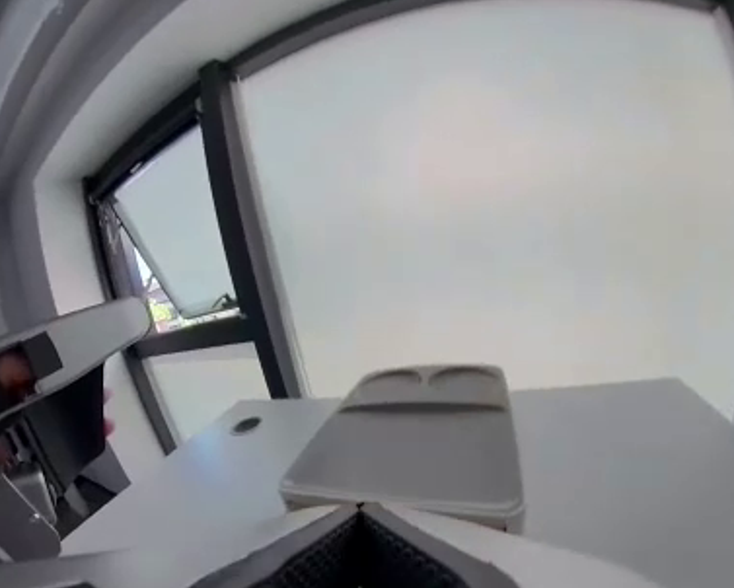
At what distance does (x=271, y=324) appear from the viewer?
0.91 meters

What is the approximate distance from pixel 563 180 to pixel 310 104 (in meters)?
0.72

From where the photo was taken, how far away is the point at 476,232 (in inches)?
29.77

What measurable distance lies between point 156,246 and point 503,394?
1585mm

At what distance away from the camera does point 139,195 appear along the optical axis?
3.782 ft

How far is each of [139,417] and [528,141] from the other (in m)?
1.90

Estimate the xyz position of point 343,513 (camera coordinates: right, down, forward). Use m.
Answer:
(-0.008, 0.075, 0.083)

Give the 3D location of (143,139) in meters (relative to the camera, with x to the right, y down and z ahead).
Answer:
(-0.870, -0.662, 0.982)

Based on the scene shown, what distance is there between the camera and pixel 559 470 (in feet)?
0.81

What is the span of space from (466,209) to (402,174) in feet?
0.63

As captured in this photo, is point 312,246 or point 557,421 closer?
point 557,421

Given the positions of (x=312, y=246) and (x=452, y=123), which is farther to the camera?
(x=312, y=246)

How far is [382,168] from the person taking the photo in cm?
80.4

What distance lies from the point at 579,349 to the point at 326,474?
31.47 inches

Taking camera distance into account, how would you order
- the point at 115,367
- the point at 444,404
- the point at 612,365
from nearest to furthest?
1. the point at 444,404
2. the point at 612,365
3. the point at 115,367

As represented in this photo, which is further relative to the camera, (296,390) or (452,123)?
(296,390)

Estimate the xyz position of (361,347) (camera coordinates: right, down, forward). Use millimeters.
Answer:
(-18, 166, 903)

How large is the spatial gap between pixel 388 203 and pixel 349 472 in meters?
0.73

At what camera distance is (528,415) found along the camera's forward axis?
0.36 meters

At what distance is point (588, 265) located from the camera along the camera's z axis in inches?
26.65

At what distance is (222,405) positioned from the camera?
111.0 cm

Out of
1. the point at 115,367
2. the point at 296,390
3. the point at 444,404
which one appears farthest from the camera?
the point at 115,367

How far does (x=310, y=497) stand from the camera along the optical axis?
183 millimetres
